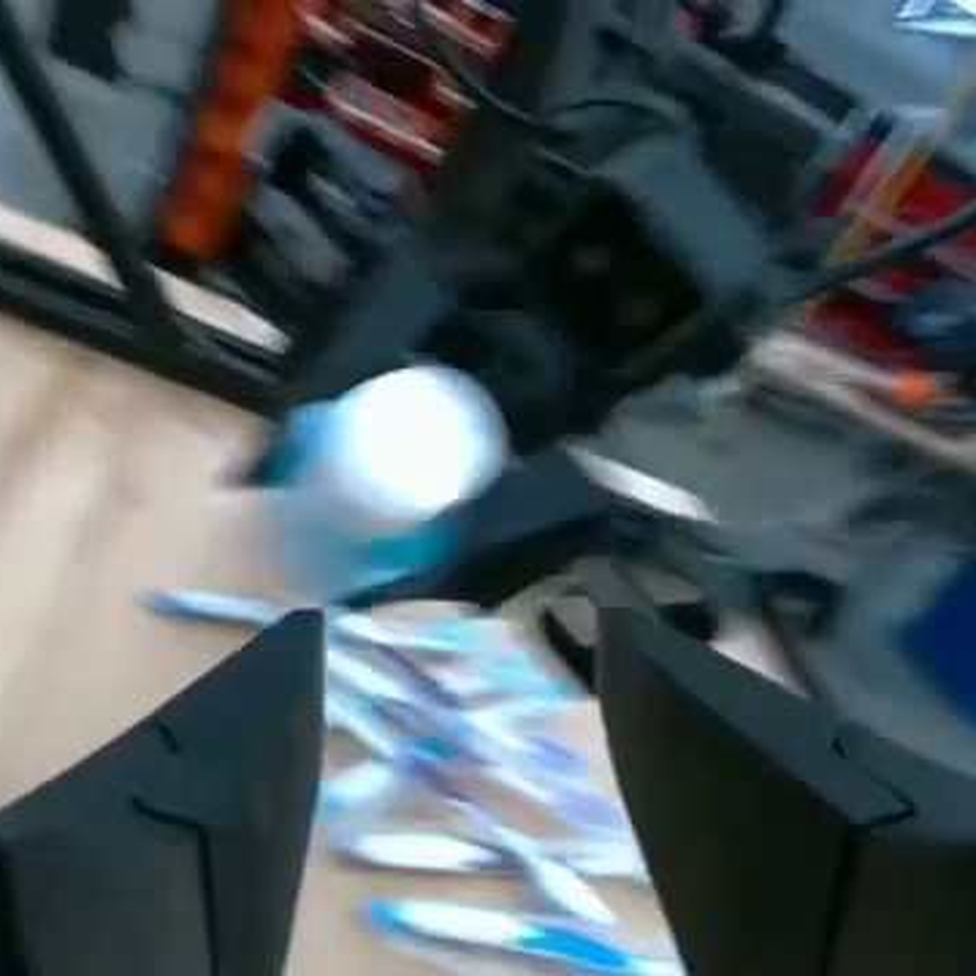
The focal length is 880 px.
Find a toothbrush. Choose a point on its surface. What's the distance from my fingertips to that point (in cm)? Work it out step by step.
Where the fingertips would meet: at (461, 640), depth ≈ 10.9 cm
Toothbrush: at (554, 882), depth ≈ 37.0 cm
Ahead = object depth − fingertip depth = 37.0 − 10.9 = 26.1 cm
Right of the fingertips ≈ 6.5 cm
Down from the fingertips ≈ 14.8 cm
Distance = √(ahead² + right² + down²) = √(26.1² + 6.5² + 14.8²) = 30.7 cm
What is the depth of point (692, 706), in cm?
7.8
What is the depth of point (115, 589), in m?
0.419
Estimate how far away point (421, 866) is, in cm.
35.6
